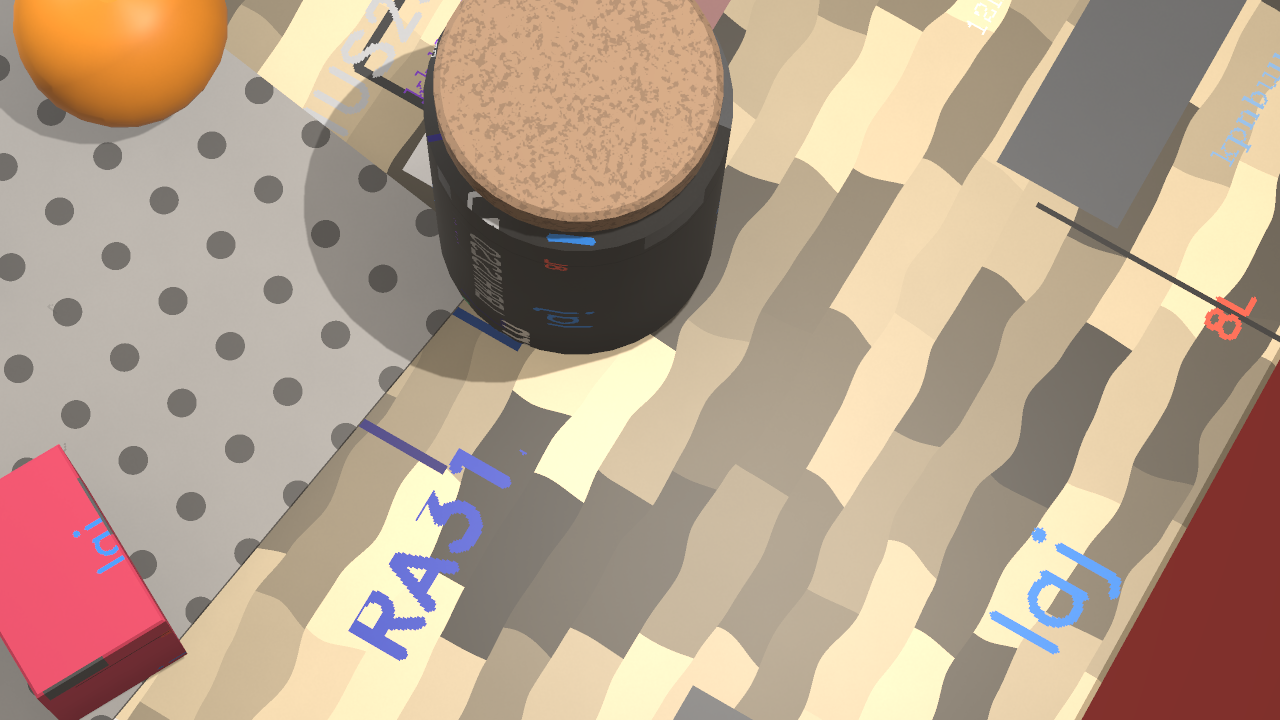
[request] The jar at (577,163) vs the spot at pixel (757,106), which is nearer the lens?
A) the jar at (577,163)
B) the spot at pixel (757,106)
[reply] A
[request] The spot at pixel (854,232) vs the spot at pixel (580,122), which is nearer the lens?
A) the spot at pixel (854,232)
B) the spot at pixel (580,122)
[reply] B
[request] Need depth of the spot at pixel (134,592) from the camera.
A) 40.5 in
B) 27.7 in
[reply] A
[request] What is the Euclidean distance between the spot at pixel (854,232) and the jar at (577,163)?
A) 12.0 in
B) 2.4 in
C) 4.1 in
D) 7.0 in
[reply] D
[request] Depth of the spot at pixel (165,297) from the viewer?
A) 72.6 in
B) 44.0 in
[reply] B
